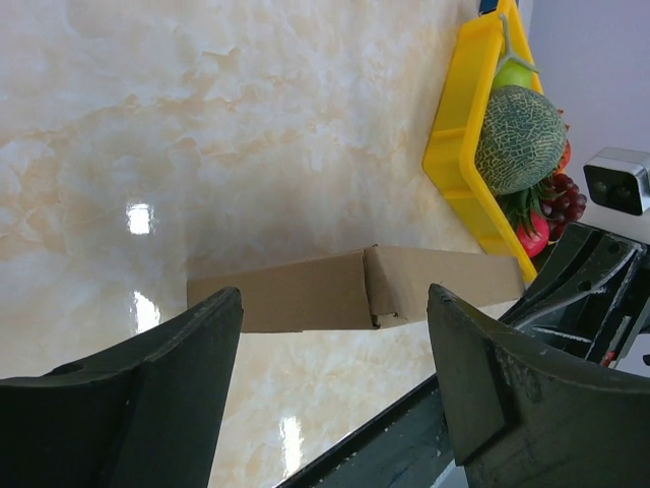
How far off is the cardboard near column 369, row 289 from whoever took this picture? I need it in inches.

I'd say 6.3 in.

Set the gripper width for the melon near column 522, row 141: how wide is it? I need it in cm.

Roughly 9.0 cm.

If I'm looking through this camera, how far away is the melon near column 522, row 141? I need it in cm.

It's about 39.8 cm away.

